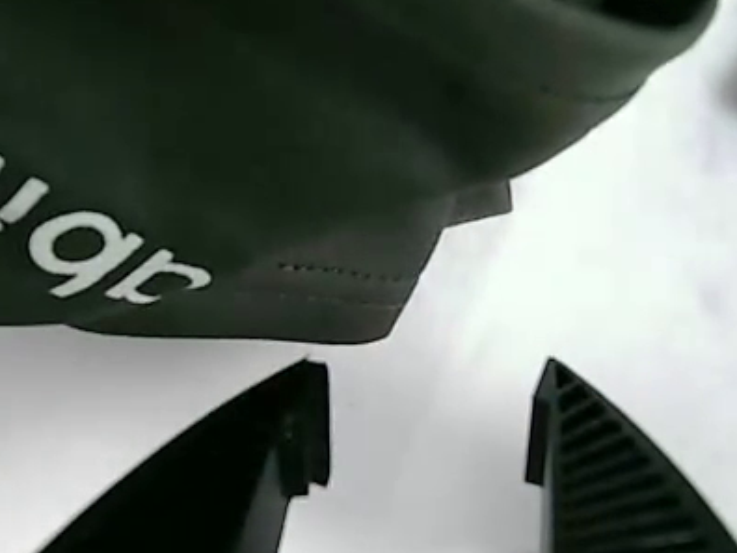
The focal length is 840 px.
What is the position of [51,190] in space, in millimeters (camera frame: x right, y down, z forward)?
(-40, -11, 105)

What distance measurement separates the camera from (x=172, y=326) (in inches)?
5.63

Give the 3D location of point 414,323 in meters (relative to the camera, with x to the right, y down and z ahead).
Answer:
(0.009, 0.010, 0.173)

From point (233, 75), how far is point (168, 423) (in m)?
0.104

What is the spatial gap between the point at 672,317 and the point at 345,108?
10.3cm

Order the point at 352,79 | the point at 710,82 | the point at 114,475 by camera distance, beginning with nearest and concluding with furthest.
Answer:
the point at 352,79 < the point at 710,82 < the point at 114,475

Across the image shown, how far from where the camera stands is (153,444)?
0.185 metres

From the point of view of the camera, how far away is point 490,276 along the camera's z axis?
0.168 m

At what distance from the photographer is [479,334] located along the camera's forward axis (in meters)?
0.175

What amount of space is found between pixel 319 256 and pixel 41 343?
0.232ft

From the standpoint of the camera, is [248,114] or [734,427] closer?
[248,114]

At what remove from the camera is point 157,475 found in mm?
104

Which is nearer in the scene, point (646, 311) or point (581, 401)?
point (581, 401)

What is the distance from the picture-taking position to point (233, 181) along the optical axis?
11.1cm

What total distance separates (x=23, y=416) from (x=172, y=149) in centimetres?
9.8

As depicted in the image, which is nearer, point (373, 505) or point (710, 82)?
point (710, 82)

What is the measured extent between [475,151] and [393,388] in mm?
82

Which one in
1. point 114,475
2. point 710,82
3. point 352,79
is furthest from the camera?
point 114,475

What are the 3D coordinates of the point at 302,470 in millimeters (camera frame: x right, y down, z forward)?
(-10, 28, 124)

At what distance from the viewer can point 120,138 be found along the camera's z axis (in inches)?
4.06

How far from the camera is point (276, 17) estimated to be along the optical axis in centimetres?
9.2

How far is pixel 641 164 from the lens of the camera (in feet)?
0.517
